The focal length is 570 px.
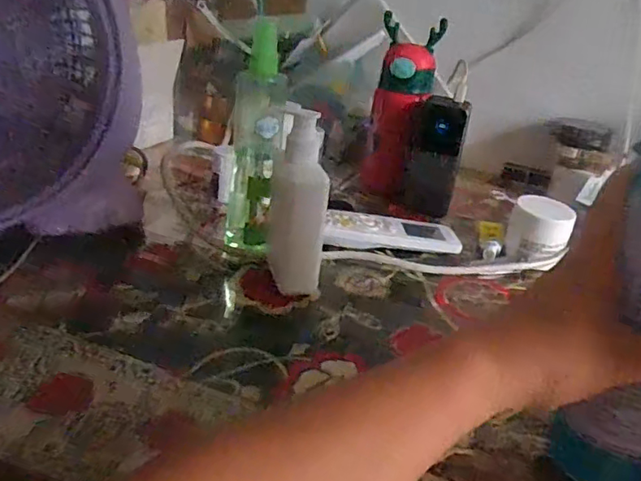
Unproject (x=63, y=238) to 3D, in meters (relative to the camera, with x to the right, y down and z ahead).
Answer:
(-0.226, -0.002, 0.510)

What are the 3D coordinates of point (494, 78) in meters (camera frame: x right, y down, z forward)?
(0.251, -0.234, 0.800)

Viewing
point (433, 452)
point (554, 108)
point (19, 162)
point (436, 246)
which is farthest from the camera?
point (554, 108)

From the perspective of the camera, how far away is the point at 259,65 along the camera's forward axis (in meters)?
0.46

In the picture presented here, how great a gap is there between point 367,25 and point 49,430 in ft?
2.23

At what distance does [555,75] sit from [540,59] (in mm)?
29

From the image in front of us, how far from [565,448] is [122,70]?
1.490 ft

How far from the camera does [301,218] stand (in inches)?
17.70

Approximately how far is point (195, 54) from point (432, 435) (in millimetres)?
719

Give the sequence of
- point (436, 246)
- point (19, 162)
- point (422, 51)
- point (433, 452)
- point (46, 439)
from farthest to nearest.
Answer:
point (422, 51), point (436, 246), point (19, 162), point (46, 439), point (433, 452)

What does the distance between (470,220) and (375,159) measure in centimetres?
14.0

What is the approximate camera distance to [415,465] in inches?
10.03

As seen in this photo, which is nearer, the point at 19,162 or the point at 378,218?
the point at 19,162

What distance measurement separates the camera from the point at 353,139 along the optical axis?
79.2 centimetres

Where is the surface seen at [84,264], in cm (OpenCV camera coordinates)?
(-22.1, 2.2, 54.0)

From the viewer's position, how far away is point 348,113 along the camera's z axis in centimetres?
77.7

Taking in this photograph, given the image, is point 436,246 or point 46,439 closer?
point 46,439

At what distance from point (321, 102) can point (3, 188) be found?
39.8cm

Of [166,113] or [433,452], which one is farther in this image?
[166,113]

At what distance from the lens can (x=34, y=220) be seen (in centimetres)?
48.2

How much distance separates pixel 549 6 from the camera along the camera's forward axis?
2.449ft

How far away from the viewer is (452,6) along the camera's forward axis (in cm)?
79.7

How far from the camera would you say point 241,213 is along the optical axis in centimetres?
53.1
